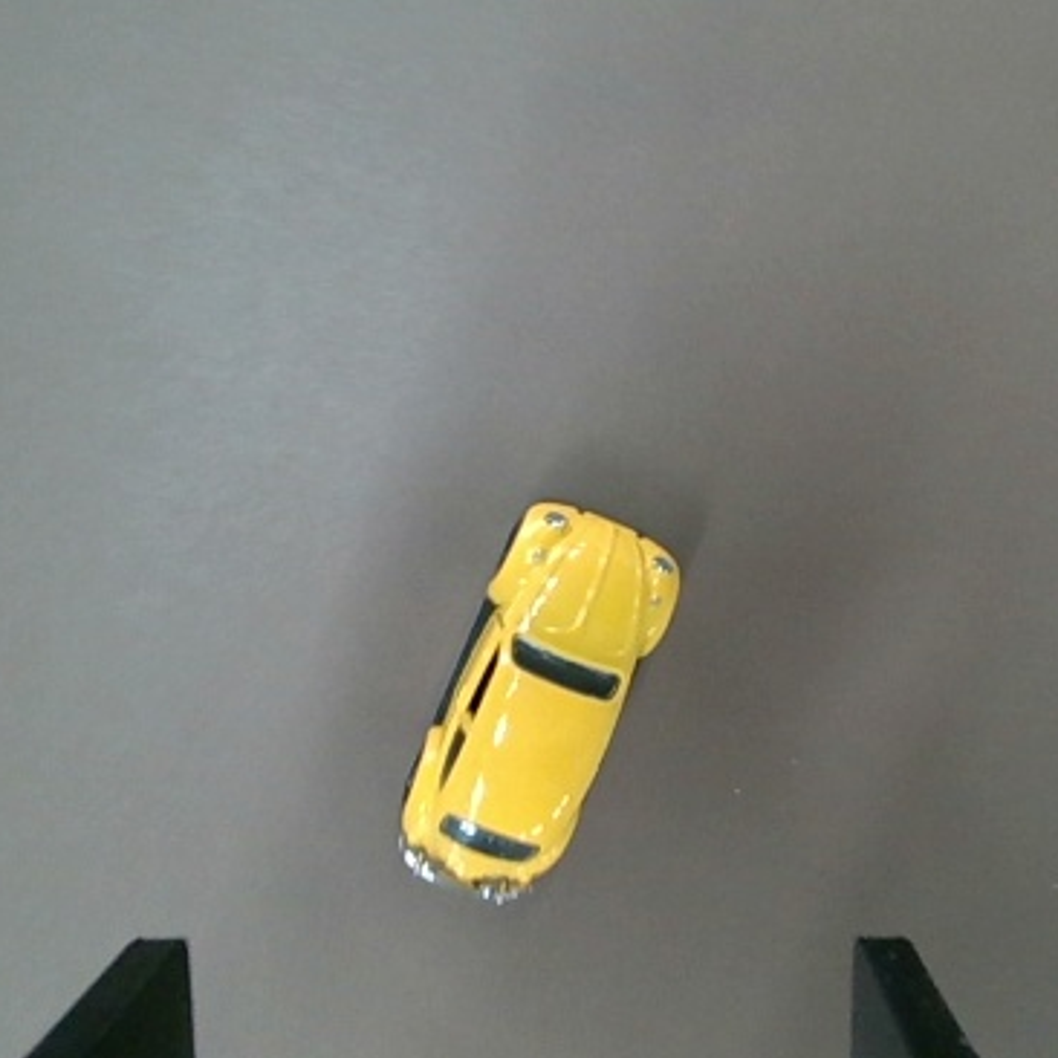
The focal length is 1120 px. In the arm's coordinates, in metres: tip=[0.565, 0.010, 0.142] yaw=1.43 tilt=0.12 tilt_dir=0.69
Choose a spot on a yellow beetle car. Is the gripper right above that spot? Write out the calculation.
Yellow beetle car: at (576, 611)
Where the gripper would land: (510, 701)
Error right in the image ≈ 0.018 m
Error up in the image ≈ 0.022 m
Image right, in the arm's axes = (cos(yaw), sin(yaw)) = (cos(1.43), sin(1.43)) = (0.140, 0.990)
Image up, in the arm's axes = (-sin(yaw), cos(yaw)) = (-0.990, 0.140)
Move = error right × image right + error up × image up = 0.018 × (0.140, 0.990) + 0.022 × (-0.990, 0.140) = (-0.019, 0.021) m
New position = tip + move = (0.565, 0.010) + (-0.019, 0.021) = (0.546, 0.031) m
Length of the move = √((-0.019)² + 0.021²) = 0.028 m
Lined up (within 0.02 m)? 0.028 ≥ 0.02, so no
